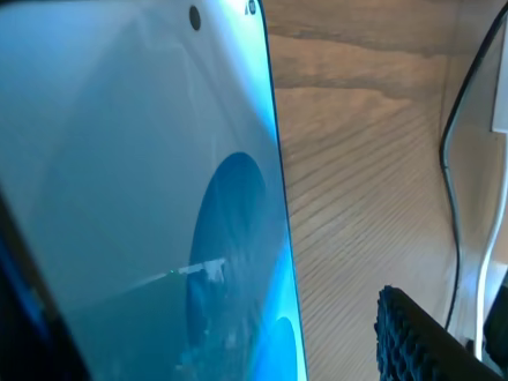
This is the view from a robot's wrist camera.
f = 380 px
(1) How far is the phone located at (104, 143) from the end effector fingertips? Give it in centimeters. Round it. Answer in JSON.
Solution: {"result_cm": 6}
